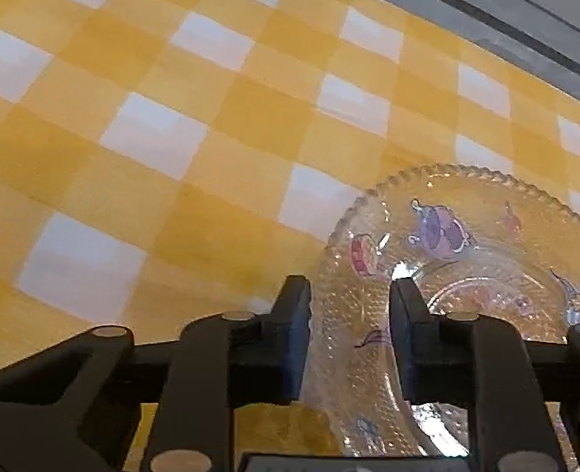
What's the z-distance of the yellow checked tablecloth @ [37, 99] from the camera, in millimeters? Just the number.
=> 182
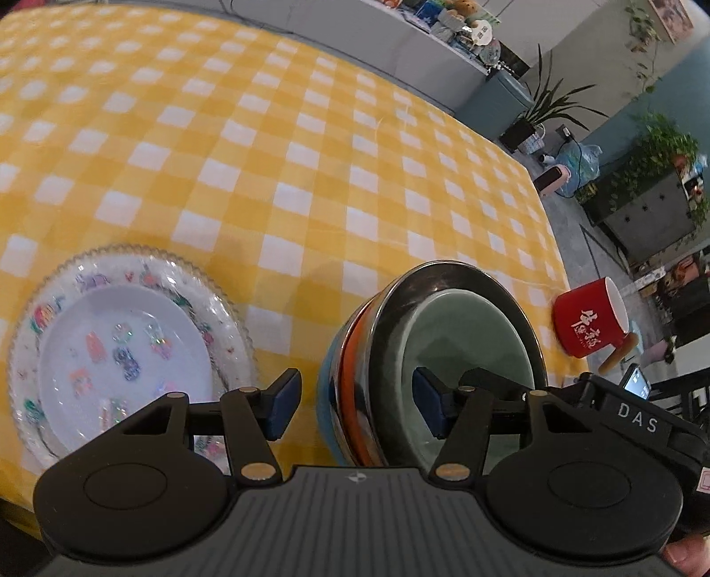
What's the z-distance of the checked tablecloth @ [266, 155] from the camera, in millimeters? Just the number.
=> 258
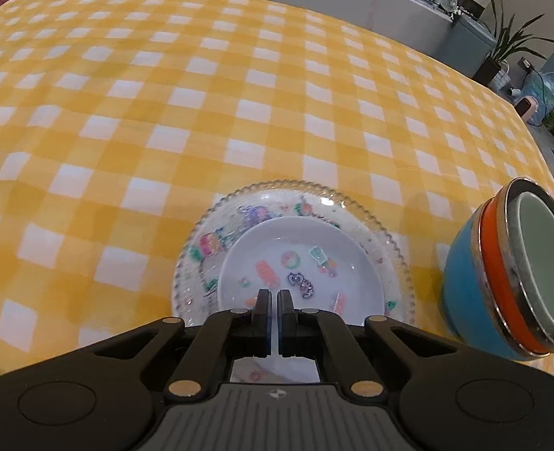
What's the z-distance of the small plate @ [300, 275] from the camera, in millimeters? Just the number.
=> 187
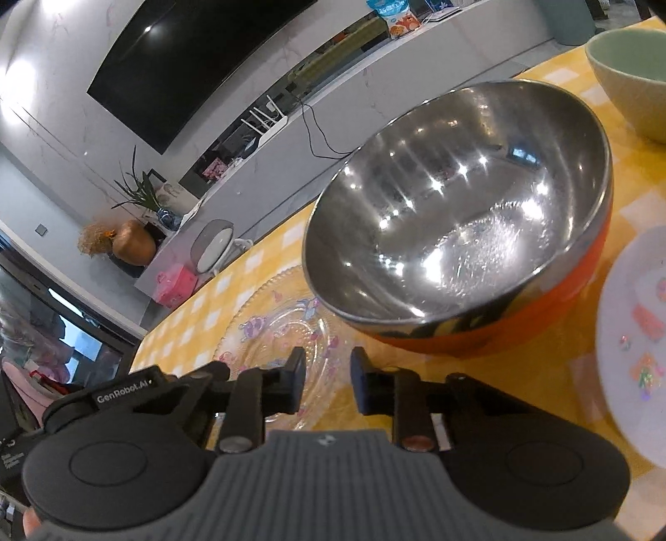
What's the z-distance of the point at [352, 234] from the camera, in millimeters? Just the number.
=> 136
